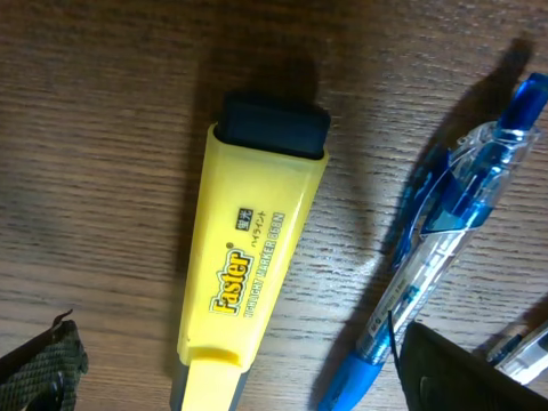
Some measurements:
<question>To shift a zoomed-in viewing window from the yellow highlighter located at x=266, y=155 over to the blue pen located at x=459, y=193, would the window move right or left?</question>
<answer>Right</answer>
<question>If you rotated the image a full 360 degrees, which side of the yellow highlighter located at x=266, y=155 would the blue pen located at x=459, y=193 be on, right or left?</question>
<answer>Right</answer>
